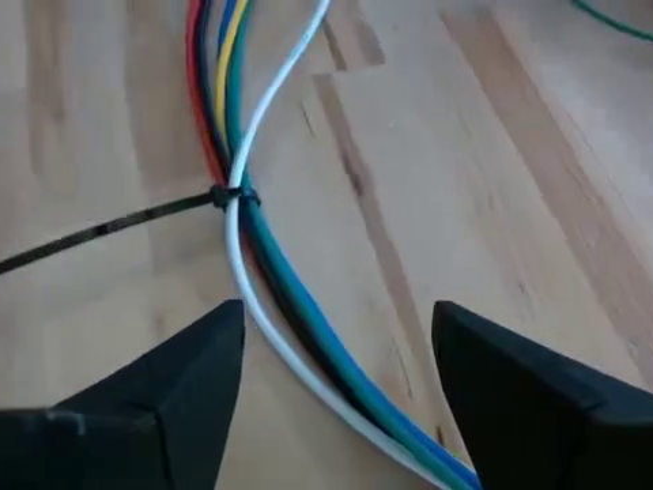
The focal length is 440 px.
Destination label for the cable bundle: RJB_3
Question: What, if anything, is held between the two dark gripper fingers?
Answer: Nothing, the gripper is open

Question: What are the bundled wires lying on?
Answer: A wooden surface

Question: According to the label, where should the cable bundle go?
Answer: RJB_3

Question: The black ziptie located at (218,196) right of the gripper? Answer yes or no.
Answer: no

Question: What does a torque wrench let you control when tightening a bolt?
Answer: It lets you control how much turning force is applied to the bolt.

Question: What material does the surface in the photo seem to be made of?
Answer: Wood

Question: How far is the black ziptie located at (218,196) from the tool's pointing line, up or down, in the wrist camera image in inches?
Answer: up 0.4 inches

